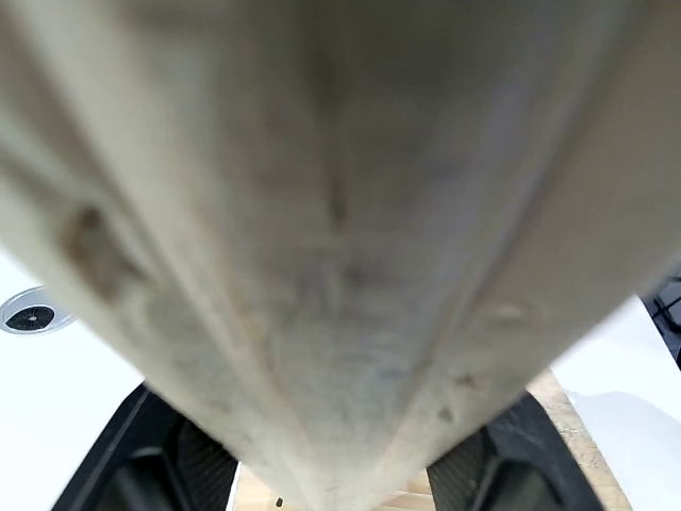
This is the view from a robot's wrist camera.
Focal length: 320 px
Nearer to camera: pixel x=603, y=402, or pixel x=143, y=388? pixel x=143, y=388
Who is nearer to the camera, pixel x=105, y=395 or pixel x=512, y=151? pixel x=512, y=151
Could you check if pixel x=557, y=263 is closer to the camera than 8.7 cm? Yep.
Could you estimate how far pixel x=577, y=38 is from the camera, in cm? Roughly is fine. 3
